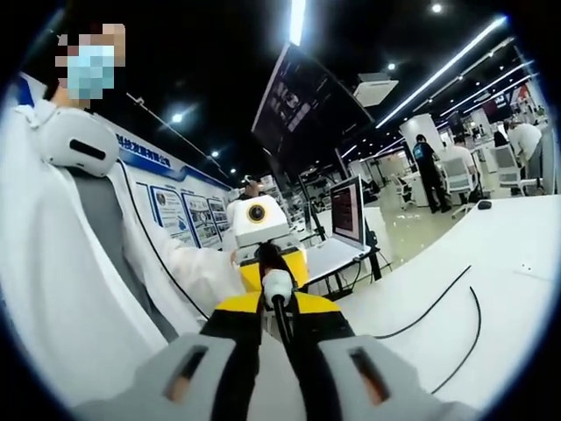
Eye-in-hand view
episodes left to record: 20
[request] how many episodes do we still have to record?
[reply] There are 20 episodes left to record.
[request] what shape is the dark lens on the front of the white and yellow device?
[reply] The lens is round.
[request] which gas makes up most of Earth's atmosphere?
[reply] Nitrogen
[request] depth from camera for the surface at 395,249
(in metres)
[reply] 2.232 meters.
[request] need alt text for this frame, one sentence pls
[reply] Fisheye view of a busy office or lab, with a person in white beside a white and yellow device and screens behind.
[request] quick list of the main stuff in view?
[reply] People, white tables, chairs, screens, cables, wall posters, ceiling lights, a white and yellow device
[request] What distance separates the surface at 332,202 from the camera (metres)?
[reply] 0.849 meters.
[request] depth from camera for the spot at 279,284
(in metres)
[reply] 0.120 meters.
